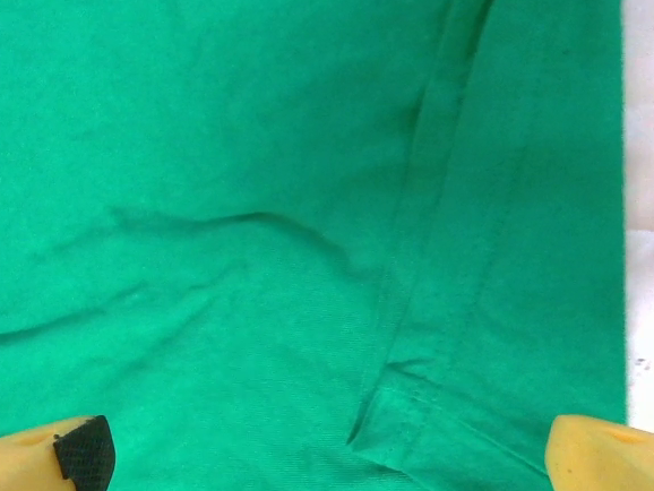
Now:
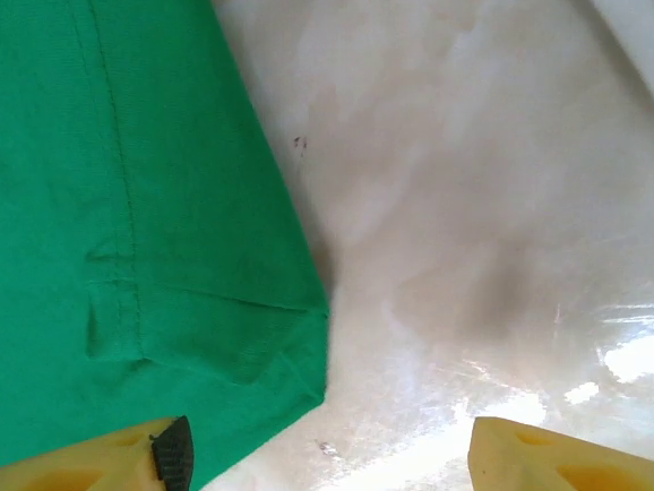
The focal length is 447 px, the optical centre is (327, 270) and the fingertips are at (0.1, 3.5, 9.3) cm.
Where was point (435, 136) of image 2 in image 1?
out of view
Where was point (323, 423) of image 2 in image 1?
out of view
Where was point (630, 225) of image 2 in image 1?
out of view
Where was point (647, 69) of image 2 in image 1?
out of view
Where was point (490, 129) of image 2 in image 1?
out of view
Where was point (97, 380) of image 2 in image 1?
[331, 461]
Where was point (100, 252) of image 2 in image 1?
[409, 369]
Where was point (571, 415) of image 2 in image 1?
out of view
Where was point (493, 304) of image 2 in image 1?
out of view
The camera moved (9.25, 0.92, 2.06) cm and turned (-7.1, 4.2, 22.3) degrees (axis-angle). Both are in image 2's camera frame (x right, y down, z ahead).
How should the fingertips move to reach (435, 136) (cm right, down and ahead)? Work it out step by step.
Same point in image 1: out of view, so can't triangulate
Depth by eye ≈ 10.4 cm
Right of the camera = (x - centre x) · depth / focal length = (435 - 327) · 10.4 / 447 = 2.5 cm
Down from the camera = (y - centre y) · depth / focal length = (136 - 270) · 10.4 / 447 = -3.1 cm
Offset = (right, down, depth) - fingertips = (2.5, -3.1, 10.4) - (0.1, 3.5, 9.3) = (2.4, -6.6, 1.1) cm
If I closed now, would that point be between the fingertips? no
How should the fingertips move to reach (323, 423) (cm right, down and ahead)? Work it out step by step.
Same point in image 1: out of view, so can't triangulate
Depth by eye ≈ 13.1 cm
Right of the camera = (x - centre x) · depth / focal length = (323 - 327) · 13.1 / 447 = -0.1 cm
Down from the camera = (y - centre y) · depth / focal length = (423 - 270) · 13.1 / 447 = 4.5 cm
Offset = (right, down, depth) - fingertips = (-0.1, 4.5, 13.1) - (0.1, 3.5, 9.3) = (-0.2, 1.0, 3.8) cm
If I closed now, would that point be between the fingertips? no
